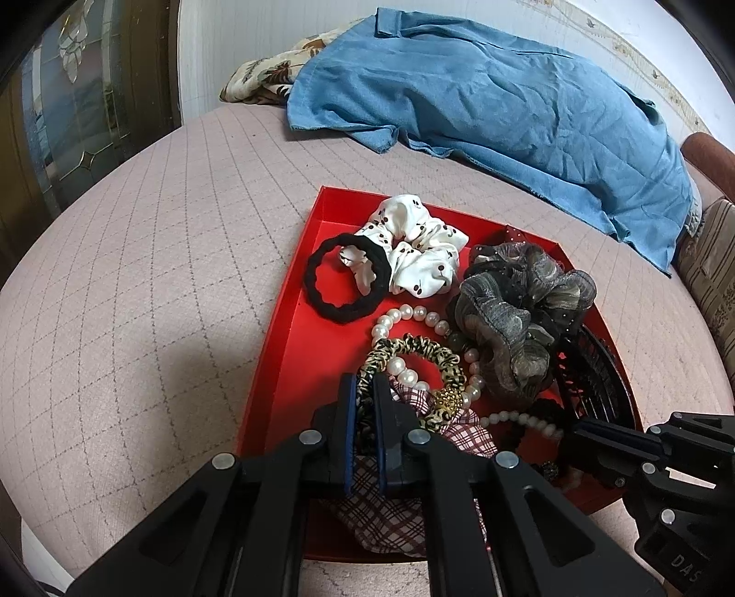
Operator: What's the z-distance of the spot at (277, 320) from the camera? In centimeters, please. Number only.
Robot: 12.8
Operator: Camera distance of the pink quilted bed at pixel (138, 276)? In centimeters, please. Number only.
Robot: 16.9
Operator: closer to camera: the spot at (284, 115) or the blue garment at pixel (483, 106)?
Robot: blue garment at pixel (483, 106)
